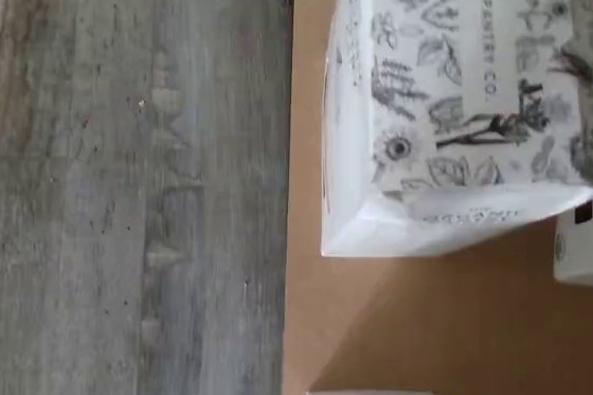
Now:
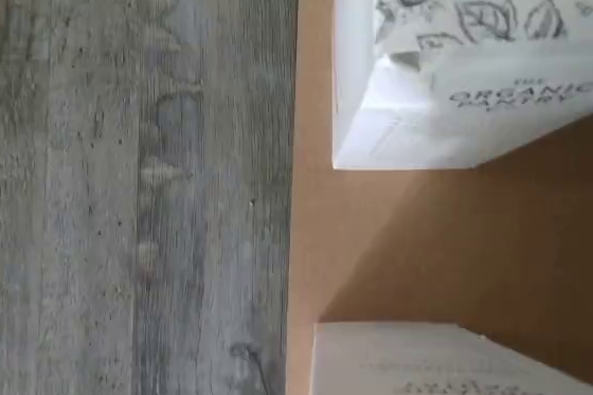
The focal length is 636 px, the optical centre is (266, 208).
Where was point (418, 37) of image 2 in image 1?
[402, 181]
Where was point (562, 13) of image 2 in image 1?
[500, 167]
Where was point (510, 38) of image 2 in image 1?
[465, 184]
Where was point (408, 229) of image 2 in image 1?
[386, 308]
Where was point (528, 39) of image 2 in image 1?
[478, 185]
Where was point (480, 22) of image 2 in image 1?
[444, 172]
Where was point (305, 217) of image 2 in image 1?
[297, 298]
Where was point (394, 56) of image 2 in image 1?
[385, 193]
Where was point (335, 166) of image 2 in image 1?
[323, 254]
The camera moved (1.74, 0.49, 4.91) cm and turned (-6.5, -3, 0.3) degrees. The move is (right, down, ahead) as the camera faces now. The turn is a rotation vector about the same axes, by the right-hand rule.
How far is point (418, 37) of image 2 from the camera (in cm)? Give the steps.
In image 1: (402, 181)
Lens distortion: small
With the camera's turn undone = (402, 181) rotated by (6.5, 3, -0.3) degrees = (439, 106)
Parallax in y = 106 - 37 = 69 px
Pixels from centre = 106 - 208 = -102 px
Depth = (focal length × move down - pixels from centre × move ahead) / parallax = (636 × 0.49 - (-102) × 4.91) / 69 = (311.64 - (-500.82)) / 69 = 812.46 / 69 = 11.8 cm
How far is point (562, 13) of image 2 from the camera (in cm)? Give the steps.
In image 1: (500, 167)
Lens distortion: small
With the camera's turn undone = (500, 167) rotated by (6.5, 3, -0.3) degrees = (542, 91)
Parallax in y = 91 - 13 = 78 px
Pixels from centre = 91 - 208 = -117 px
Depth = (focal length × move down - pixels from centre × move ahead) / parallax = (636 × 0.49 - (-117) × 4.91) / 78 = (311.64 - (-574.47)) / 78 = 886.11 / 78 = 11.4 cm
